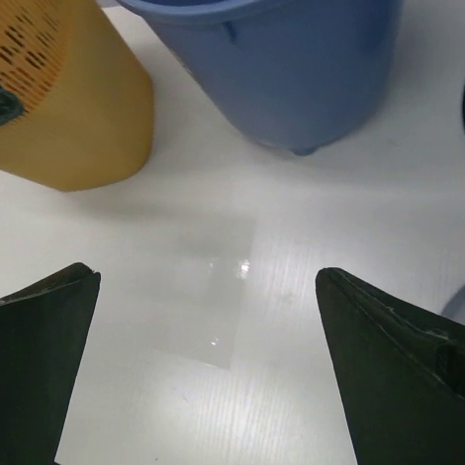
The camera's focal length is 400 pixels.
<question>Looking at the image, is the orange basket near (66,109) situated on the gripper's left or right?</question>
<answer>left</answer>
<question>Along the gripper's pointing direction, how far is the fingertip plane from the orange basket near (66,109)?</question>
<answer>28.9 cm</answer>
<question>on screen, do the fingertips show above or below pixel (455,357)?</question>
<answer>above</answer>
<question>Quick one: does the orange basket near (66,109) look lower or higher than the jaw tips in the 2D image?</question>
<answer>higher</answer>
